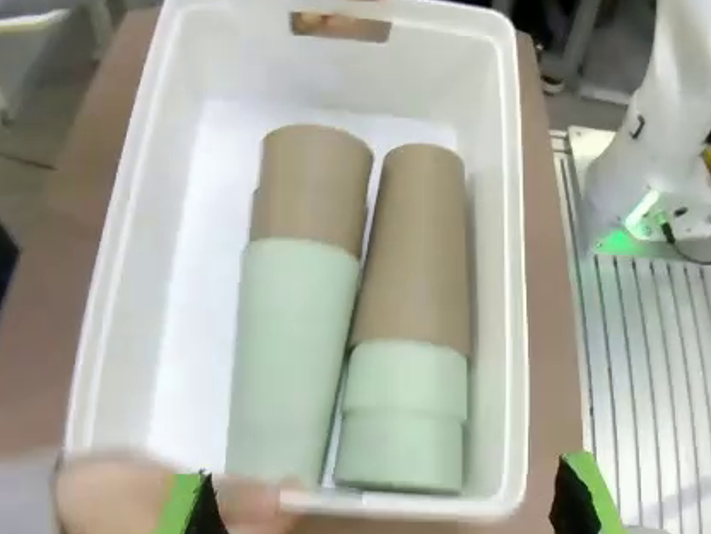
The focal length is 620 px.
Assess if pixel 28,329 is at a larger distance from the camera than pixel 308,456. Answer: Yes
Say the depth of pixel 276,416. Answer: 13.7 in
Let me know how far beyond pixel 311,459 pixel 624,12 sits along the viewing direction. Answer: 74.9 in
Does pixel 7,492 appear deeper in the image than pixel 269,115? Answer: No
